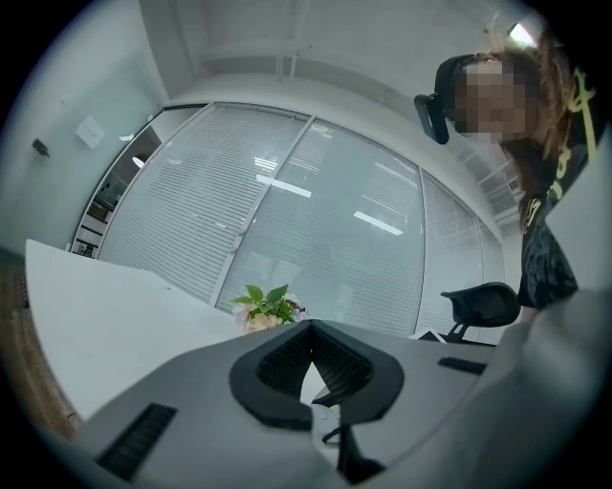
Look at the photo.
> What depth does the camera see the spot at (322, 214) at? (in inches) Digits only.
30
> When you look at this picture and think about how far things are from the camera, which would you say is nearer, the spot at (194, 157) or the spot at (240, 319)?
spot at (240, 319)
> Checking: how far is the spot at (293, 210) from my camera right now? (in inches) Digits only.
29
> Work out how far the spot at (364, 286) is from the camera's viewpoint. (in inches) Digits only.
27
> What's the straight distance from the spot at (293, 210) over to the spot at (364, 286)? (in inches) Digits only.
21
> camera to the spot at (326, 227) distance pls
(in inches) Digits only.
29
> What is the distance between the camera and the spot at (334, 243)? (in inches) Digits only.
29
